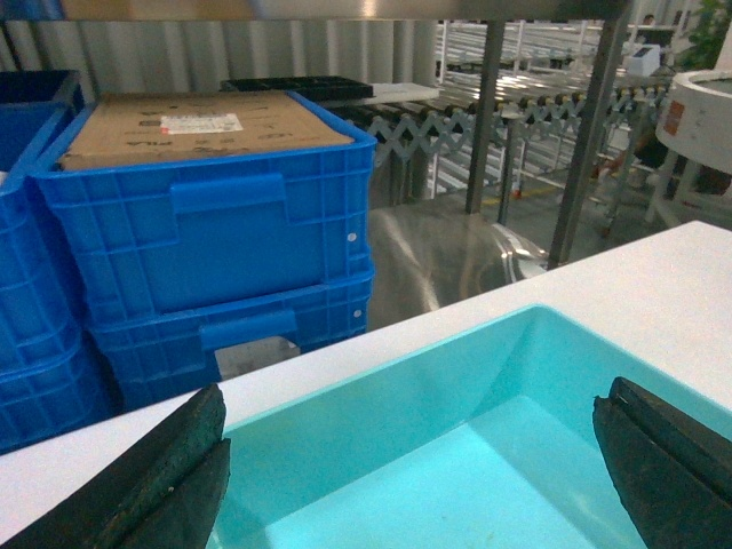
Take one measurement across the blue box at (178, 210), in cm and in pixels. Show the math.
Real span ≈ 29.3 cm
Endpoints: (61, 220), (366, 194)
Apparent span = √((366 - 61)² + (220 - 194)²) = 306 px
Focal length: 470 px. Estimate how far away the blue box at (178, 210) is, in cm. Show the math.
Distance = focal length · real span / apparent span = 470 · 29.3 / 306 = 45.0 cm
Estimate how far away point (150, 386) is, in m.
0.52
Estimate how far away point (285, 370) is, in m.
0.49
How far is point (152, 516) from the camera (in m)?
0.07
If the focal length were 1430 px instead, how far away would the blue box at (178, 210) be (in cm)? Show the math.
Distance = focal length · real span / apparent span = 1430 · 29.3 / 306 = 136.9 cm
